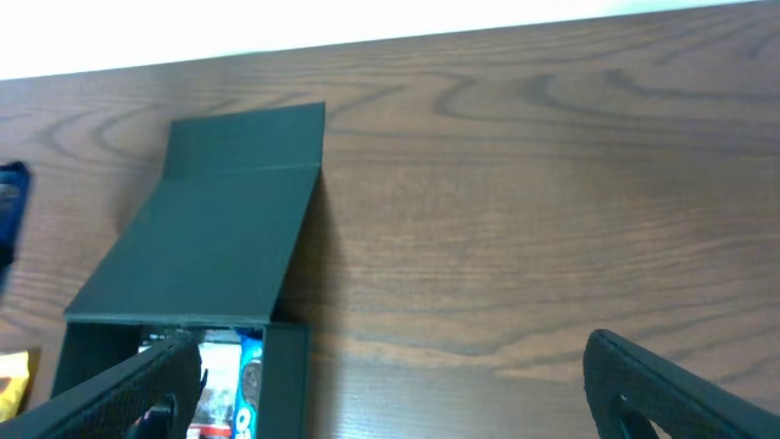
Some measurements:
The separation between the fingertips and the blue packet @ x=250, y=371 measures 0.278 metres.
